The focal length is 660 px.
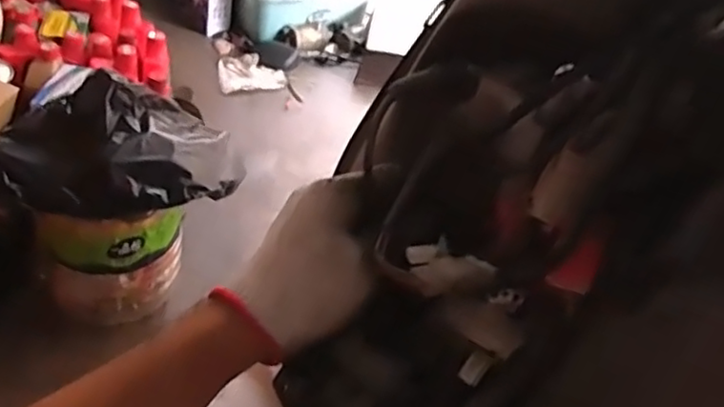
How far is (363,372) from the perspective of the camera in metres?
0.360

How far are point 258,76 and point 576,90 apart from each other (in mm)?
1549

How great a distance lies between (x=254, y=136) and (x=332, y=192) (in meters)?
1.497

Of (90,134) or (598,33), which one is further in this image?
(90,134)

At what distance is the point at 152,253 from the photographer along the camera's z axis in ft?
3.371

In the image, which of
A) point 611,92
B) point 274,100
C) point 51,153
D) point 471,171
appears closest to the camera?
point 611,92

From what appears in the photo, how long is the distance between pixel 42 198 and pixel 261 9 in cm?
117.0

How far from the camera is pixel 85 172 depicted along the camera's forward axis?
2.988 feet

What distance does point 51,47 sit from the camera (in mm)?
1344

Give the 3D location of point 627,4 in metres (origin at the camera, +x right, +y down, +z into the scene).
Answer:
(0.128, -0.099, 0.375)

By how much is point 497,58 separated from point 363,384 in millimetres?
197

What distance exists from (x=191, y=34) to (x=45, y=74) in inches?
30.22

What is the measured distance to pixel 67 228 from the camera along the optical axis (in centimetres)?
95.3

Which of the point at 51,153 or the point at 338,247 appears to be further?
the point at 51,153

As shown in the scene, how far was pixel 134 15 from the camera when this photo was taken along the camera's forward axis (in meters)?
1.581

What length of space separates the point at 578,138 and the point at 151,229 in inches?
30.84

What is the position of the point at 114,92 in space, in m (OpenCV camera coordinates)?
(-0.373, -0.169, 0.950)

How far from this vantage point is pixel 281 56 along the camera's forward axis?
6.440 ft

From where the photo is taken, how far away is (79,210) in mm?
927

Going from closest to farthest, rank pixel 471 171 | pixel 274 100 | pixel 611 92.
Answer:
pixel 611 92 < pixel 471 171 < pixel 274 100

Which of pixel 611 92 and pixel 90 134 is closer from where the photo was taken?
pixel 611 92

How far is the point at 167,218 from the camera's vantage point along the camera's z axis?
1011mm

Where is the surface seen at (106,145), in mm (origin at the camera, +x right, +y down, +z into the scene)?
(-375, -87, 918)
